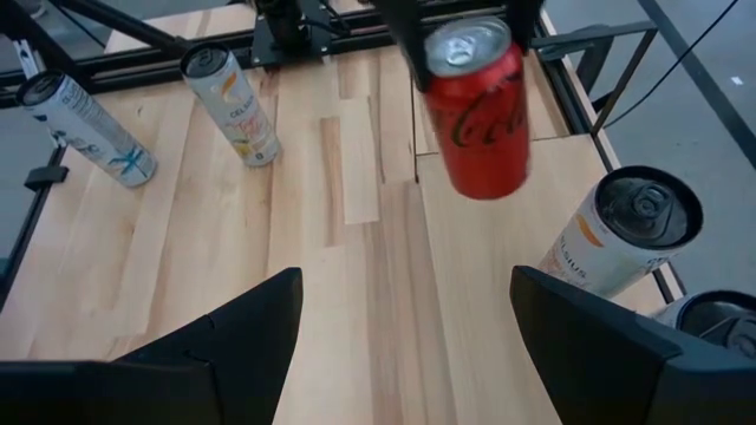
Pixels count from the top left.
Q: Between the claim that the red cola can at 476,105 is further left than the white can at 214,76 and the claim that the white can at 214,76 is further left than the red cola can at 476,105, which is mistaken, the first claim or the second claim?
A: The first claim
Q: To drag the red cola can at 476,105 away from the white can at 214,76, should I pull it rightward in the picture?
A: Yes
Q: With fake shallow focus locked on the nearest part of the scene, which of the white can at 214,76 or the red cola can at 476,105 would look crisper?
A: The red cola can
